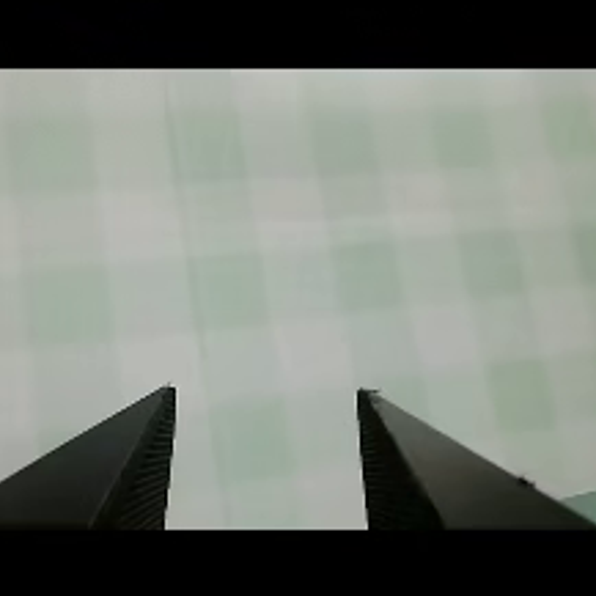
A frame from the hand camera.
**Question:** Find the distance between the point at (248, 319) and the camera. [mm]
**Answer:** About 335 mm

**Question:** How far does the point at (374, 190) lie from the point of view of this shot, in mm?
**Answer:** About 374 mm

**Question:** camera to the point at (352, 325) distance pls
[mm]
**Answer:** About 352 mm

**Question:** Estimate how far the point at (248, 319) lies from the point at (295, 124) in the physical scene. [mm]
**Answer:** About 114 mm

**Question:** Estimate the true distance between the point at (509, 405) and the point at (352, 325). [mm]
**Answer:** About 101 mm

